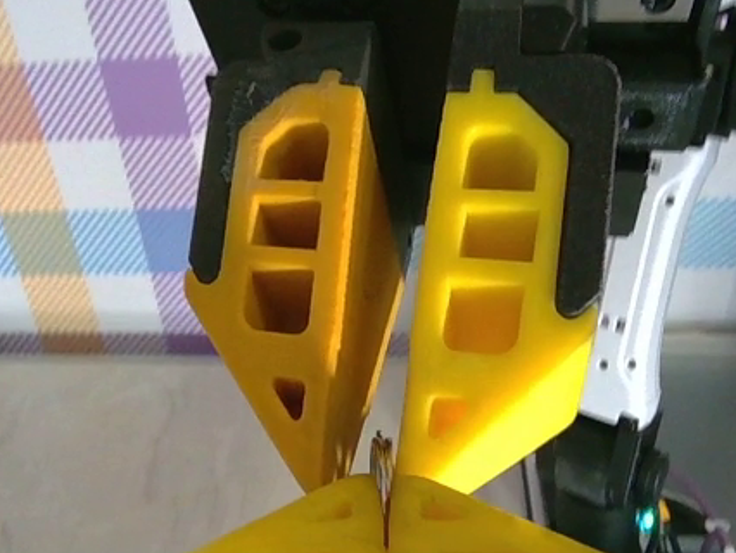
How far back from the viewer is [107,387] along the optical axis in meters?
0.782

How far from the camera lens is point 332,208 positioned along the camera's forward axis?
0.338ft

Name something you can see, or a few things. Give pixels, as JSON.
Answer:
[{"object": "keyring", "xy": [386, 458]}]

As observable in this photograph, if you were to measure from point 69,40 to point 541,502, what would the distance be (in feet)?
2.179

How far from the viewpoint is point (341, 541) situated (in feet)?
0.242

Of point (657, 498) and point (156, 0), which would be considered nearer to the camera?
point (657, 498)

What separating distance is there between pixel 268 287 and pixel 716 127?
382mm

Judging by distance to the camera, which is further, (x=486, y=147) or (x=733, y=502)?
(x=733, y=502)

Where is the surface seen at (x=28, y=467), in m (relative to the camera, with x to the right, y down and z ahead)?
(-0.335, 0.188, 0.676)

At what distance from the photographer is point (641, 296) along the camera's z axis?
16.89 inches

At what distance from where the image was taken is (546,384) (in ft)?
0.303

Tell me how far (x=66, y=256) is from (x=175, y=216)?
16.2 cm

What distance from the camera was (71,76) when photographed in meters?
0.742

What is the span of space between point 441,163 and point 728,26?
37.0cm

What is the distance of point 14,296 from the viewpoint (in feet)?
2.943

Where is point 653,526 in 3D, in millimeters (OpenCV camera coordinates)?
(228, 199, 538)

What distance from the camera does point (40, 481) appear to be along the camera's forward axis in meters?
0.658

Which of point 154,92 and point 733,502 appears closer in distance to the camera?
point 733,502
